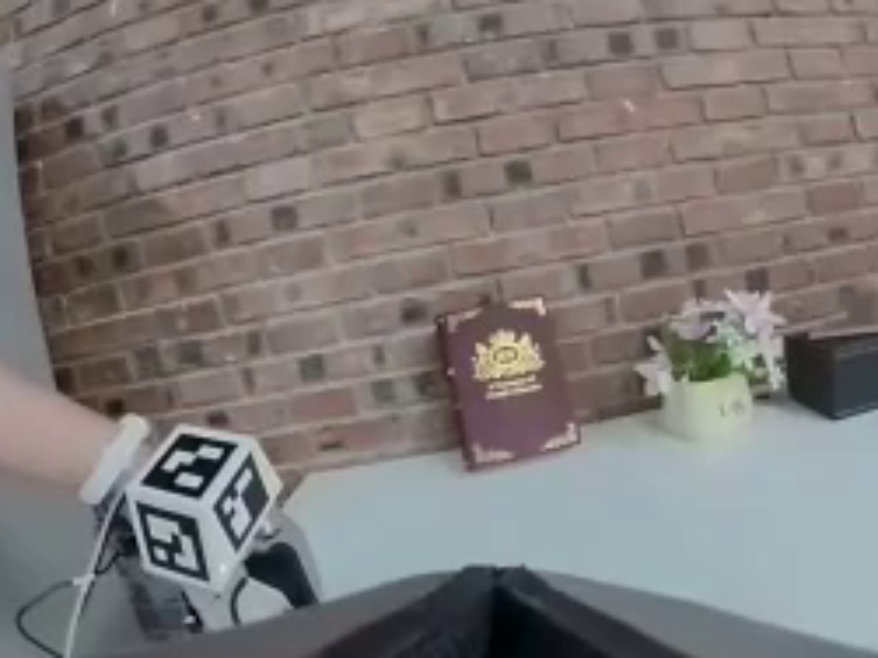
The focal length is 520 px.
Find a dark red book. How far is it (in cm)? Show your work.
Position in the image: (501, 355)
Opposite edges: (486, 303), (524, 455)
Size in pixels = √((524 - 486)² + (455 - 303)²) = 157 px
Real size ≈ 22.0 cm
Distance from the camera = focal length · real size / size in pixels = 520 · 22.0 / 157 = 72.9 cm
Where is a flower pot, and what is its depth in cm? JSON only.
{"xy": [694, 411], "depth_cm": 66.3}
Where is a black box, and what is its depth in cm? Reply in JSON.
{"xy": [844, 372], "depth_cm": 60.4}
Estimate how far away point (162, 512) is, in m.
0.290
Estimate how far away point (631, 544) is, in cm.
47.5
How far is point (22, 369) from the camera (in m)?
0.631
